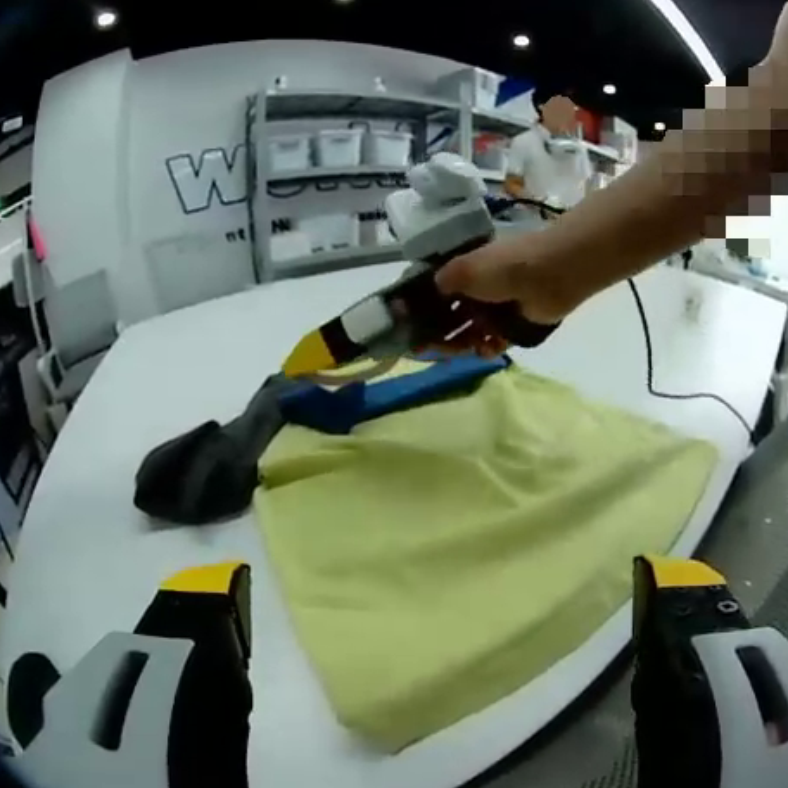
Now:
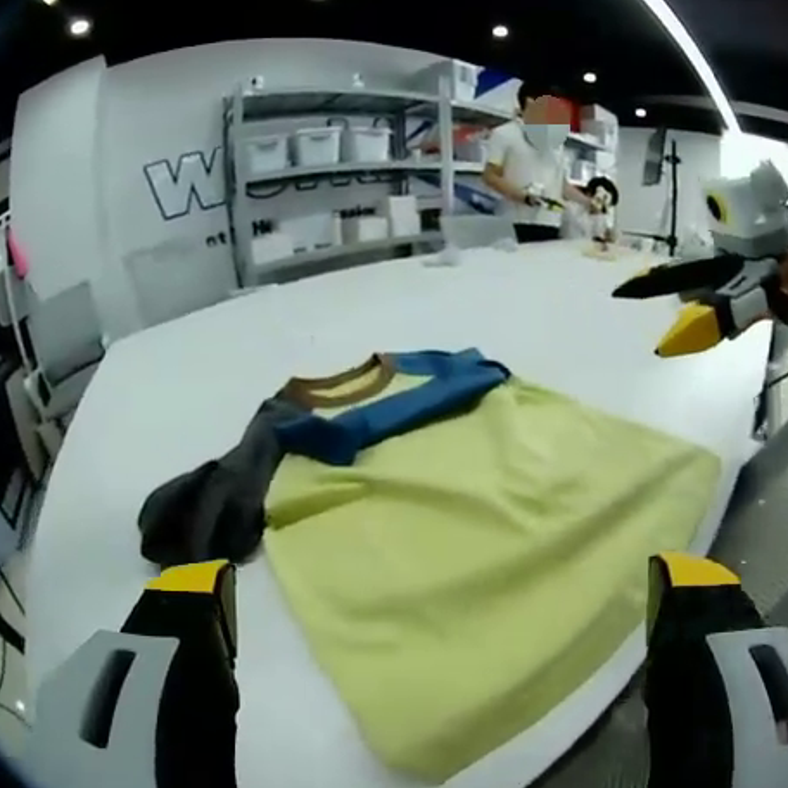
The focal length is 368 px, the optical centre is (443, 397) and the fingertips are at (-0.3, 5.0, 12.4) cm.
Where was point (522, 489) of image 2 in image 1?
[514, 465]
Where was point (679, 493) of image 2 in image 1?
[674, 479]
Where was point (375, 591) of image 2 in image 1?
[356, 551]
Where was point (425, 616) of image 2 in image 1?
[404, 577]
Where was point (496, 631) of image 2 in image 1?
[475, 596]
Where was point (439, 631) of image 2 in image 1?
[416, 593]
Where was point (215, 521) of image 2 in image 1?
[208, 479]
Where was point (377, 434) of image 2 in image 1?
[377, 409]
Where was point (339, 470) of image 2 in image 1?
[335, 438]
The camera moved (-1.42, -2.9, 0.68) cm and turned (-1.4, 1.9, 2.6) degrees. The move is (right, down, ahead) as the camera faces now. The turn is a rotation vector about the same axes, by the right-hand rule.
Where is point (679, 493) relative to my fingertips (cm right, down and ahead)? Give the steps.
Same point in image 1: (674, 479)
Lens distortion: too large to triangulate
Estimated depth ≈ 26.2 cm
Right of the camera ≈ 20.4 cm
Down from the camera ≈ 8.3 cm
From the fingertips = (right, down, depth) - fingertips = (20.4, 8.3, 26.2) - (-0.3, 5.0, 12.4) = (20.7, 3.3, 13.8) cm
Is that point where the fingertips would close? no
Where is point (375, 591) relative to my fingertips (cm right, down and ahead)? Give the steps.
Same point in image 1: (356, 551)
Lens distortion: too large to triangulate
Estimated depth ≈ 20.4 cm
Right of the camera ≈ -4.3 cm
Down from the camera ≈ 12.2 cm
From the fingertips = (right, down, depth) - fingertips = (-4.3, 12.2, 20.4) - (-0.3, 5.0, 12.4) = (-4.0, 7.2, 8.0) cm
Is that point where the fingertips would close? no
